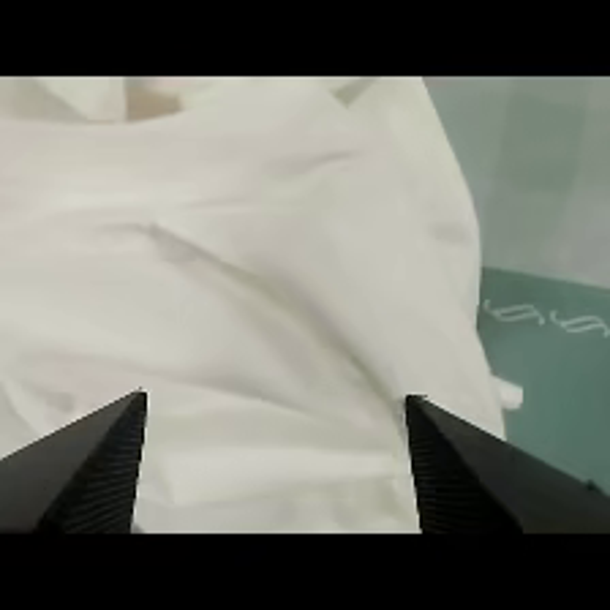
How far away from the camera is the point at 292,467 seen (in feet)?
0.99

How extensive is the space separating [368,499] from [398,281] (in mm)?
105

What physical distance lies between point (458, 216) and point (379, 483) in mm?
132

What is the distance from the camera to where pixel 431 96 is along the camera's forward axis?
0.30 m

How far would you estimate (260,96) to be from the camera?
0.962 ft

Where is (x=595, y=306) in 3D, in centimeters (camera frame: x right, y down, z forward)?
(15.5, -0.5, 32.6)

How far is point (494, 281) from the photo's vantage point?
0.32 m

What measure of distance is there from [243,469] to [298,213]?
11.9cm

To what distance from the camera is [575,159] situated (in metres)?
0.32

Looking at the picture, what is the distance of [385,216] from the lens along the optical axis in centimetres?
30.5

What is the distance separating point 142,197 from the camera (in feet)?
0.95

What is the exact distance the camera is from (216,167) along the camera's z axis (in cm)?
29.4

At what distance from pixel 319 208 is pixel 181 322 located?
0.08m

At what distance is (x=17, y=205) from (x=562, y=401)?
0.27 metres

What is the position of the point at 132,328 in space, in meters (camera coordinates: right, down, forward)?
(-0.067, 0.006, 0.289)

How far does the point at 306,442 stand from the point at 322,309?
63 millimetres

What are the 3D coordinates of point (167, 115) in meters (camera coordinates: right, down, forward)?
(-0.052, -0.089, 0.290)

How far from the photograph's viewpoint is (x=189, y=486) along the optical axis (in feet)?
0.96
